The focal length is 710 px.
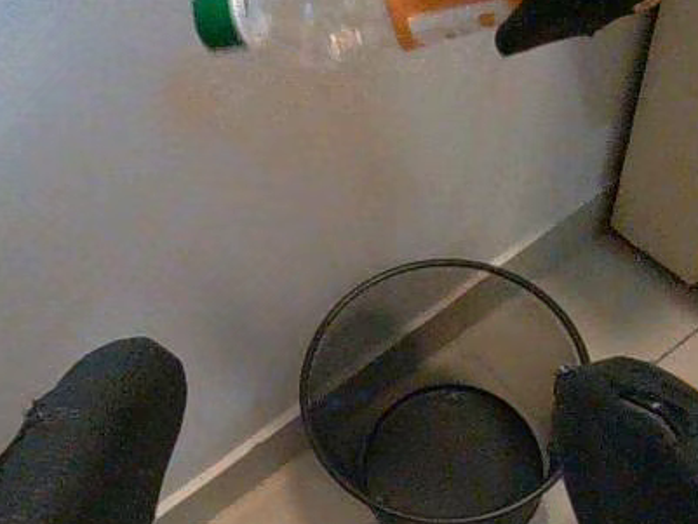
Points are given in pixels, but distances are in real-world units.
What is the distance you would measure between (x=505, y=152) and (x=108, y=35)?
0.461 meters

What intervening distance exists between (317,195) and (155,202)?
0.150m

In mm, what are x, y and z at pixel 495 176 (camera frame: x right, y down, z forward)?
(150, -87, 769)

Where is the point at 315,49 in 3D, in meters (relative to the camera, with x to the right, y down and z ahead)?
(-0.015, -0.094, 0.327)

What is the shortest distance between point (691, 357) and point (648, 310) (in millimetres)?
72

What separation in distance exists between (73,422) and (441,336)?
2.649 ft

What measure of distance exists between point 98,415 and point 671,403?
64 mm

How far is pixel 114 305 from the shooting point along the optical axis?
52.1 cm

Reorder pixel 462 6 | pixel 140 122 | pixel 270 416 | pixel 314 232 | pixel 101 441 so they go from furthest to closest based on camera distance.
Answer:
pixel 270 416 → pixel 314 232 → pixel 140 122 → pixel 462 6 → pixel 101 441

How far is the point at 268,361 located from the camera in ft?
2.381

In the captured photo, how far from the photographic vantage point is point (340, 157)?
0.577 m

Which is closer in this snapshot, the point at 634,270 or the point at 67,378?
the point at 67,378

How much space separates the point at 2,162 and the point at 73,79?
62mm

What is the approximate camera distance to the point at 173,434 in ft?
0.322

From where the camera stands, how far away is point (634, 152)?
90.2 centimetres

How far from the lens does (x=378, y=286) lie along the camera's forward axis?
74.5 centimetres

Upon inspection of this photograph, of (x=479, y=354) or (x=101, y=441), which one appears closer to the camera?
(x=101, y=441)

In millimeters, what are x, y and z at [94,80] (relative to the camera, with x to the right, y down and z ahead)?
(-142, -101, 401)

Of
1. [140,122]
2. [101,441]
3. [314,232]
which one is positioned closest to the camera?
[101,441]

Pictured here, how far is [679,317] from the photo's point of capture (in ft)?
2.888

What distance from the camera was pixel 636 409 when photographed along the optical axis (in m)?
0.083

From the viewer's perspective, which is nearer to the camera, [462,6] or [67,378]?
[67,378]

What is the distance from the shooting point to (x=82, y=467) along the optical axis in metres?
0.066
